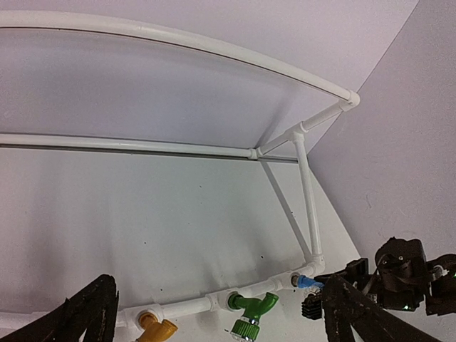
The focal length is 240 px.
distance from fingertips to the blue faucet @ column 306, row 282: 39 centimeters.
